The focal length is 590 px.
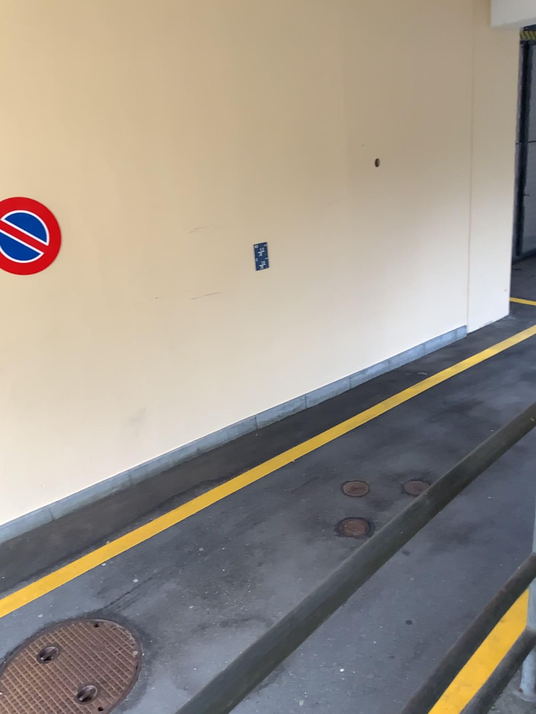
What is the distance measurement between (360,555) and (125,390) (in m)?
3.85

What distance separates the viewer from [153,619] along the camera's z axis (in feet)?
10.9

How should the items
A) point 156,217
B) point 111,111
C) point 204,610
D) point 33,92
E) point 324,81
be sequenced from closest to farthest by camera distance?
1. point 204,610
2. point 33,92
3. point 111,111
4. point 156,217
5. point 324,81

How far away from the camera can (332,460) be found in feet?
15.8

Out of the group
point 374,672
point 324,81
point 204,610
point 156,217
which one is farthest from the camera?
point 324,81

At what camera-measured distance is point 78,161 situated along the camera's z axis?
13.0 feet

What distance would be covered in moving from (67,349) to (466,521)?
295cm

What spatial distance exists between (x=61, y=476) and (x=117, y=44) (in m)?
3.05

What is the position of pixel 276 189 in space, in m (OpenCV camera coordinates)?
(0.08, -1.35, 4.98)

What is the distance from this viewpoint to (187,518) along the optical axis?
13.8 ft

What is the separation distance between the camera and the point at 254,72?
15.3 ft

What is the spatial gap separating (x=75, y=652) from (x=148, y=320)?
2310mm

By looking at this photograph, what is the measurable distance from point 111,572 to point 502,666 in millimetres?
2752

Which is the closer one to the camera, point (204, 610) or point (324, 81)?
point (204, 610)

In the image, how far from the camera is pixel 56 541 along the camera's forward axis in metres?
4.09

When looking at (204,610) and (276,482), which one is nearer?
(204,610)

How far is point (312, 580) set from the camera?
351 cm

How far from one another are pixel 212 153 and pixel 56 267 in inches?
59.3

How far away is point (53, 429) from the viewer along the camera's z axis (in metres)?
4.24

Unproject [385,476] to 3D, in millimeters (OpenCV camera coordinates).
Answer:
(897, 968, 4473)

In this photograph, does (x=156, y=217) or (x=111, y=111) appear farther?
(x=156, y=217)

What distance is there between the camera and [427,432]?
4.98 meters

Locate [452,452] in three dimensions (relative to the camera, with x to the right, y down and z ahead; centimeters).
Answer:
(143, 79, 457)
